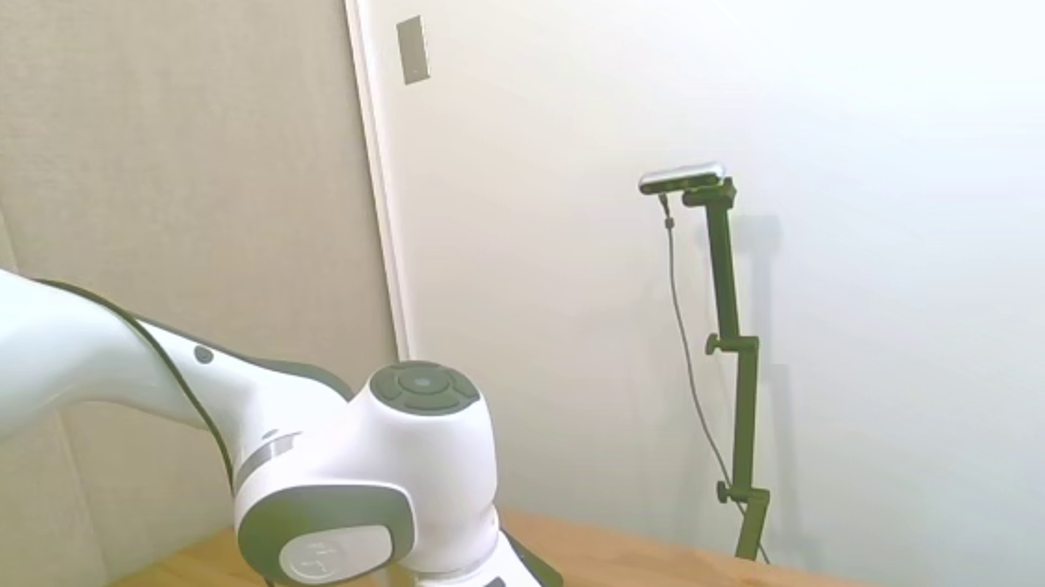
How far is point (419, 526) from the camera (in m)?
0.48
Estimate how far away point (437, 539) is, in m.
0.49
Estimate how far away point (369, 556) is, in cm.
45.6
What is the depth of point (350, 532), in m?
0.44
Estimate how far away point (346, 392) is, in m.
0.56
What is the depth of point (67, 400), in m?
0.44
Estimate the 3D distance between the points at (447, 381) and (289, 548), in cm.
14.1
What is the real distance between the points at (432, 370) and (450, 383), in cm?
2.0
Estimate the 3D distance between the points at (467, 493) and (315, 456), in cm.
10.0
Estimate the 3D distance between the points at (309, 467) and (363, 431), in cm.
3.9
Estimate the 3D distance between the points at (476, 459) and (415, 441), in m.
0.05
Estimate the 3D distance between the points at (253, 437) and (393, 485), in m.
0.11
